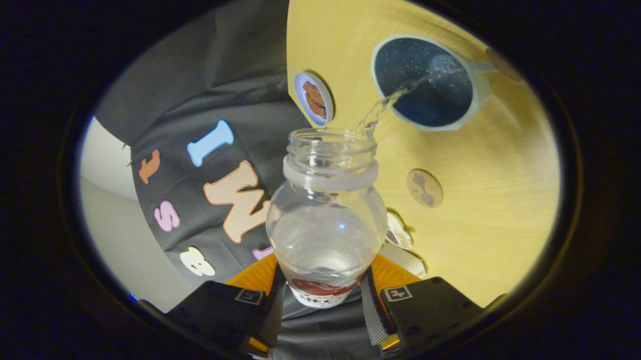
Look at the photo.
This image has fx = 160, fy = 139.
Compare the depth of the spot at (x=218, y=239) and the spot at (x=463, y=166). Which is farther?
spot at (x=218, y=239)
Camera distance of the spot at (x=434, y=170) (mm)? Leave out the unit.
231
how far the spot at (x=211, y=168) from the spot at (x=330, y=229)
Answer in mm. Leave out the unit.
840
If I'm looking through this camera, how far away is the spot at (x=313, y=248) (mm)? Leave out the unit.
73
